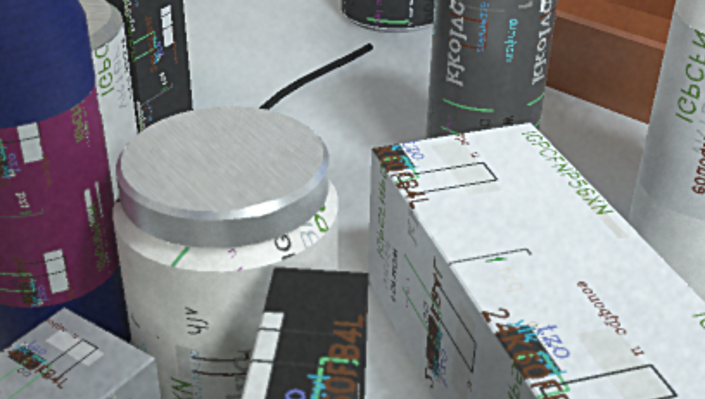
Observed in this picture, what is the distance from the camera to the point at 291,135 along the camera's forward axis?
34.5 centimetres

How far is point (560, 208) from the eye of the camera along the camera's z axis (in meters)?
0.362

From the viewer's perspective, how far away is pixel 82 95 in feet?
1.068

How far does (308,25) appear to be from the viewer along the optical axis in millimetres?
663

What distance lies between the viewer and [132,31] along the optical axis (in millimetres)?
485

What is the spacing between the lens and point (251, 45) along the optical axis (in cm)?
63.5

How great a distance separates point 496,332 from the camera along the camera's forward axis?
30.4 cm

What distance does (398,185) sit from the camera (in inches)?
14.70

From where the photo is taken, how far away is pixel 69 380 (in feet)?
1.049
